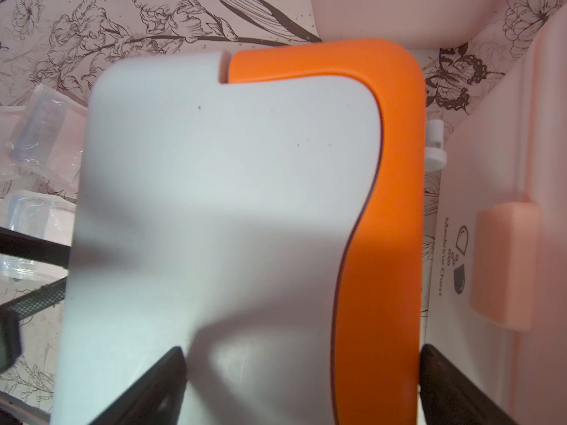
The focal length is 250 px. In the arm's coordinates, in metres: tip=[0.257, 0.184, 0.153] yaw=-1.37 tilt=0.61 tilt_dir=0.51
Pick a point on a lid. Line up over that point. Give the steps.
Lid: at (219, 192)
Spot straight below the gripper: (301, 362)
Gap right in the image ≈ -0.031 m
Gap up in the image ≈ 0.060 m
Image right, in the arm's axes = (cos(yaw), sin(yaw)) = (cos(-1.37), sin(-1.37)) = (0.199, -0.980)
Image up, in the arm's axes = (-sin(yaw), cos(yaw)) = (0.980, 0.199)
Move = gap right * image right + gap up * image up = -0.031 * (0.199, -0.980) + 0.060 * (0.980, 0.199) = (0.053, 0.042) m
Goal = tip + move = (0.257, 0.184) + (0.053, 0.042) = (0.310, 0.226) m
Length of the move = sqrt(0.053^2 + 0.042^2) = 0.068 m
Lined up already (within 0.02 m)? 0.068 >= 0.02, so no
